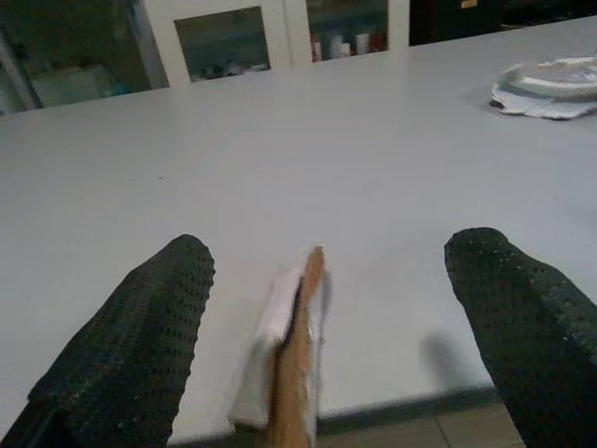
- At what distance from the camera does the spot at x=321, y=376 appear?
- About 6.5 in.
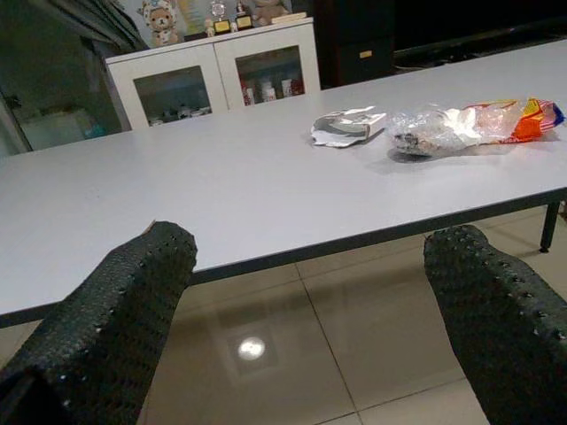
- At what distance from the camera does the spot at x=252, y=26 appear?
- About 60.3 in.
